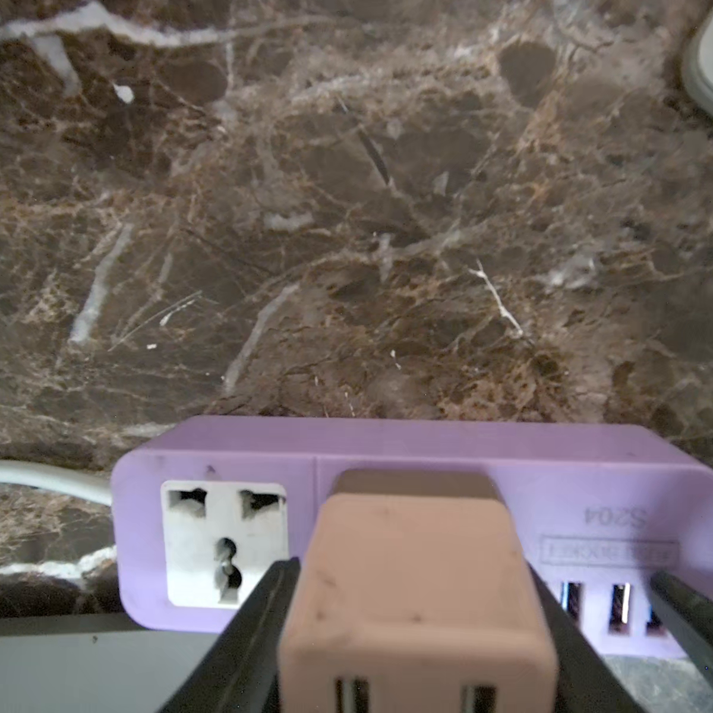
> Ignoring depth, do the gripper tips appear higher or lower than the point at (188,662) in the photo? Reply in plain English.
The gripper tips are higher in the photo.
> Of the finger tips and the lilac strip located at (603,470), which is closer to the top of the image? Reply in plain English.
The lilac strip located at (603,470) is nearer the top of the image than the finger tips.
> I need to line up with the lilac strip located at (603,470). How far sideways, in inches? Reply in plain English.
The lateral move that lines the hand up with the lilac strip located at (603,470) is 2.0 in right.
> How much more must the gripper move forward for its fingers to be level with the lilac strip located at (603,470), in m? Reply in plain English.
The approach-axis offset between the TCP and the lilac strip located at (603,470) is 0.013 m.
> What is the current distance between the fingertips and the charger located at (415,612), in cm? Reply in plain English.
The gap from the gripper tips to the charger located at (415,612) is around 3.9 cm.
